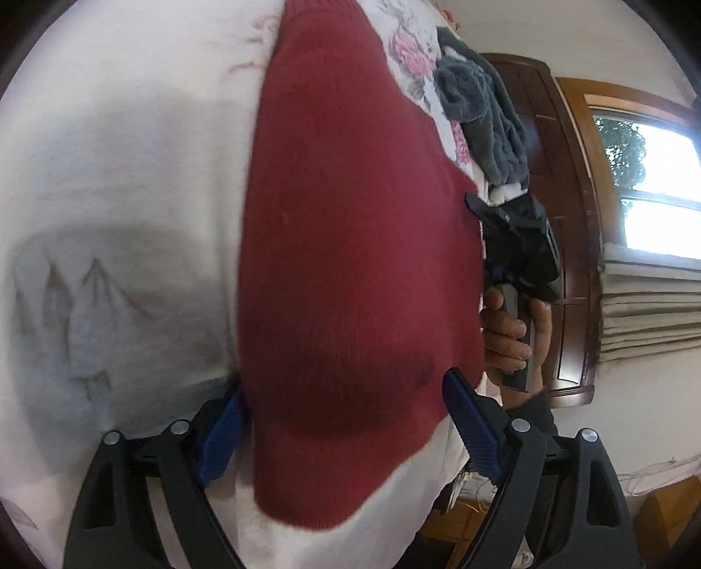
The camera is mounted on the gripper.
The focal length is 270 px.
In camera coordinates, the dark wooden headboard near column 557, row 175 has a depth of eighty-three centimetres.
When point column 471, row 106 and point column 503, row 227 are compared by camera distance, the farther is point column 471, row 106.
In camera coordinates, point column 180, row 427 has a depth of six centimetres.
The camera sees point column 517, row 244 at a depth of nineteen centimetres.
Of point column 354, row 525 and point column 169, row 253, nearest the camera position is point column 169, row 253.
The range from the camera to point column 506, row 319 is twenty-two centimetres.
